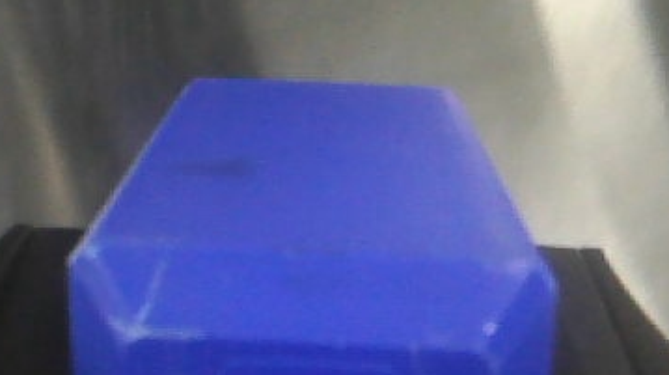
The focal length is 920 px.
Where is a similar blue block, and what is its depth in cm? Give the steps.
Location: (312, 286)
Edges: (73, 336), (550, 336)
Apparent size = 550 - 73 = 477 px
Physical size: about 4.0 cm
Depth = focal length * physical size / apparent size = 920 * 4.0 / 477 = 7.7 cm
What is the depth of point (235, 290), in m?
0.077
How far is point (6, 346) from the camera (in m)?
0.088
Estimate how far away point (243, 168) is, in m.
0.101
